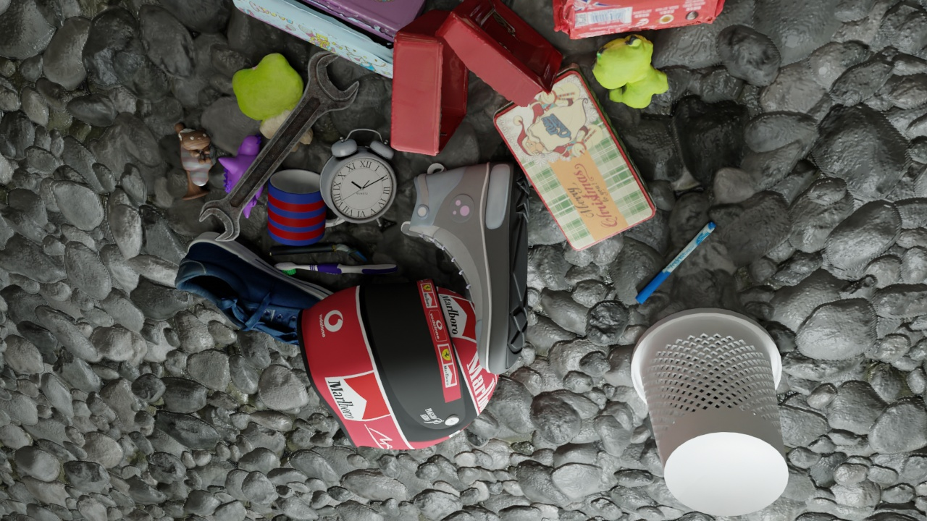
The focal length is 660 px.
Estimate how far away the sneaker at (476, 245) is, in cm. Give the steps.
Edge pixels: (493, 163), (493, 373)
True size across the line of sight ≈ 25.7 cm
Apparent size = 373 − 163 = 210 px
Depth = focal length × true size ÷ apparent size = 660 × 25.7 ÷ 210 = 80.8 cm
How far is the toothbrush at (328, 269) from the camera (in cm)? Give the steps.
Edge pixels: (276, 268), (397, 268)
True size across the line of sight ≈ 17.3 cm
Apparent size = 397 − 276 = 121 px
Depth = focal length × true size ÷ apparent size = 660 × 17.3 ÷ 121 = 94.4 cm
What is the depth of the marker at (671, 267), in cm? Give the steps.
Edge pixels: (715, 223), (637, 301)
True size across the line of sight ≈ 14.1 cm
Apparent size = √((715 − 637)² + (301 − 223)²) = 110 px
Depth = focal length × true size ÷ apparent size = 660 × 14.1 ÷ 110 = 84.6 cm
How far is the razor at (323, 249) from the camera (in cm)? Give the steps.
Edge pixels: (269, 249), (363, 255)
True size across the line of sight ≈ 13.3 cm
Apparent size = √((363 − 269)² + (255 − 249)²) = 94 px
Depth = focal length × true size ÷ apparent size = 660 × 13.3 ÷ 94 = 93.4 cm
